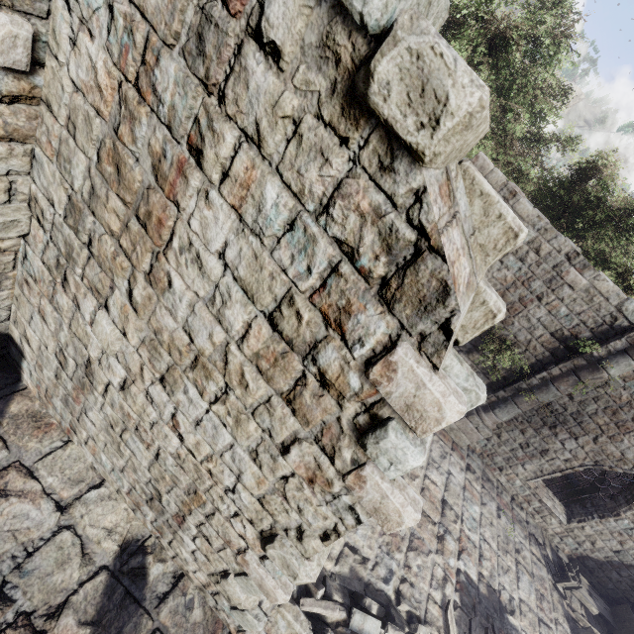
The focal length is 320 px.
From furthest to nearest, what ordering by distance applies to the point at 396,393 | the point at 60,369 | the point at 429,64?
the point at 60,369
the point at 396,393
the point at 429,64

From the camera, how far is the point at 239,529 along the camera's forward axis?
12.1 ft

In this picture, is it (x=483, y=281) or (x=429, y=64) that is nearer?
(x=429, y=64)

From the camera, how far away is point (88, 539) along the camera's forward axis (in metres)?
4.68

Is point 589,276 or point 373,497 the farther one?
point 589,276

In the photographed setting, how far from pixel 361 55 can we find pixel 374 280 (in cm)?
112

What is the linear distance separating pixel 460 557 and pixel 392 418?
968 centimetres

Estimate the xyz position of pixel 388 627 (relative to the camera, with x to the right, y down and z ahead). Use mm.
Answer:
(1379, 5962, 6086)

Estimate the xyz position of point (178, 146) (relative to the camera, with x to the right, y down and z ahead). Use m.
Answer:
(-0.99, -1.23, 2.28)

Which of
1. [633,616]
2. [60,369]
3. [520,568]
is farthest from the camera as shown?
[633,616]

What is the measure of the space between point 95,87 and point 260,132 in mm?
1617

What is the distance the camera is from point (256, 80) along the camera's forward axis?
1.86 m

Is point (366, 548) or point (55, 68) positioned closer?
point (55, 68)

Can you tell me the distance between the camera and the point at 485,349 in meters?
10.1

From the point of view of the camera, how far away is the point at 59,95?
270 centimetres

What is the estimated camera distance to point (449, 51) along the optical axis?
1.31m

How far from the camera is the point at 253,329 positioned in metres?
2.51

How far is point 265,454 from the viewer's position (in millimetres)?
2904

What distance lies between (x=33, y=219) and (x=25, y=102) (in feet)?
4.02

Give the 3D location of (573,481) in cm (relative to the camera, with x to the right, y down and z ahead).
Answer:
(1324, 853, 1639)

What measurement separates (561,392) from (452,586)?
645 centimetres

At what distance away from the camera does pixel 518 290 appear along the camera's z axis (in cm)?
997

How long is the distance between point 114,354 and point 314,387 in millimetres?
2541
